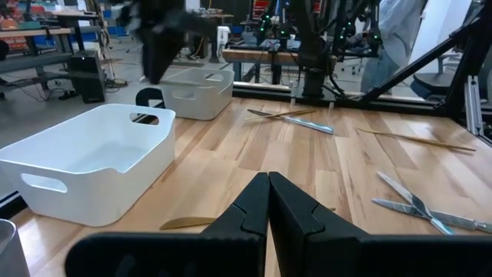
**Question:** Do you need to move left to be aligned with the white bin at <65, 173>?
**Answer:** yes

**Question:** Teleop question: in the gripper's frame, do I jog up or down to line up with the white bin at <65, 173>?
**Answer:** down

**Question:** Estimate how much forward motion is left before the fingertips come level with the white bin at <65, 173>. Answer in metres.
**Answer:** 0.128

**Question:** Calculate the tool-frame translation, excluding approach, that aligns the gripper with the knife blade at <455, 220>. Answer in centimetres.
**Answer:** 25.6 right / 14.9 down

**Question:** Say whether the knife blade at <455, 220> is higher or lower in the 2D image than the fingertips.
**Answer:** lower

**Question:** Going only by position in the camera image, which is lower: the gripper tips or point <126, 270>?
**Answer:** point <126, 270>

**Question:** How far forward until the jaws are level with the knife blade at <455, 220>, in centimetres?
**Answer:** 16.6

